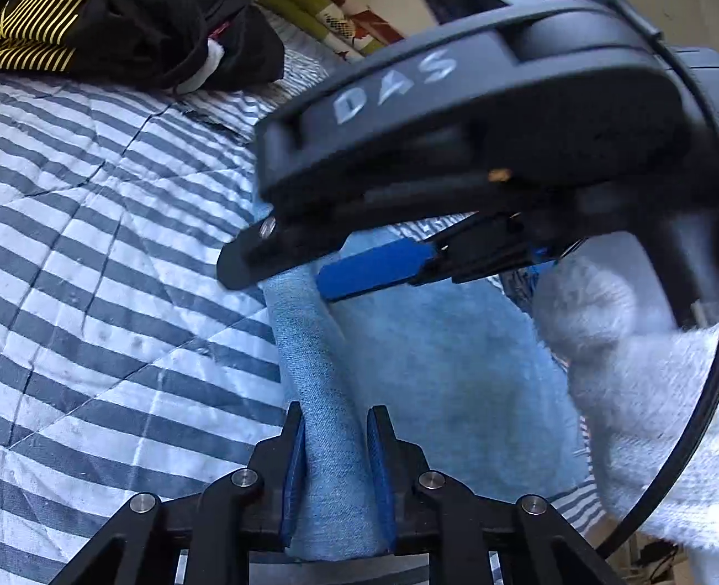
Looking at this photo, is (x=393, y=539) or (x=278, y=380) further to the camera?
(x=278, y=380)

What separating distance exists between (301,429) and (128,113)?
0.251 metres

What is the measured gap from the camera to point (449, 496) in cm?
6.8

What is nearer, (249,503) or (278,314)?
(249,503)

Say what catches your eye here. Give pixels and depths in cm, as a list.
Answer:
- denim [332, 444]: 10.6 cm
- striped quilt [62, 278]: 10.8 cm

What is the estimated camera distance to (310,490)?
0.095 metres

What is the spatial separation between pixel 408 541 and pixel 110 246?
175 mm

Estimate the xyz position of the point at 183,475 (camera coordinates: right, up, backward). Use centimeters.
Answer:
(-7.0, -7.2, -10.7)

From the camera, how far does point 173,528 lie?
56mm

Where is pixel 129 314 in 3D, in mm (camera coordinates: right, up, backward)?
(-104, -8, -128)

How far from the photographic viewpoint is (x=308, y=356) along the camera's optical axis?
0.133 meters

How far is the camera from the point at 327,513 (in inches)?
3.58

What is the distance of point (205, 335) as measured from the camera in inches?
5.99

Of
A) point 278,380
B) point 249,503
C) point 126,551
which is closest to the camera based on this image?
point 126,551

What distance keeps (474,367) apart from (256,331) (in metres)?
0.222

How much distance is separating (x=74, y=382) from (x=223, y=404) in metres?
0.070

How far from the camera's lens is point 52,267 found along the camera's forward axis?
107mm

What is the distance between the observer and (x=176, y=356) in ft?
0.444
